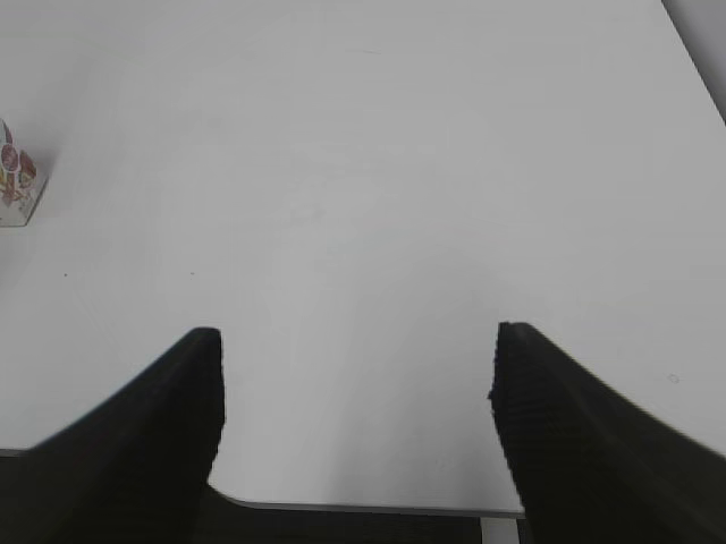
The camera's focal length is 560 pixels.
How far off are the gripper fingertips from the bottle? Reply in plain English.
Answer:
The bottle is 0.383 metres away.
